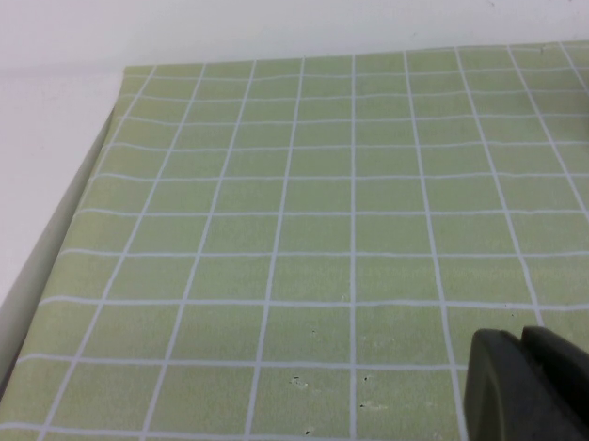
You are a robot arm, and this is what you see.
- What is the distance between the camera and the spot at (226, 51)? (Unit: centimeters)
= 61.5
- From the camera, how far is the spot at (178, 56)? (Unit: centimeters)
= 62.1
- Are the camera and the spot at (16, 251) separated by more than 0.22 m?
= yep
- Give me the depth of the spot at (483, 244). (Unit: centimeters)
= 36.6
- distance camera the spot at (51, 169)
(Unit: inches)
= 19.0
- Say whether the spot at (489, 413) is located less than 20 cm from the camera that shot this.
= yep
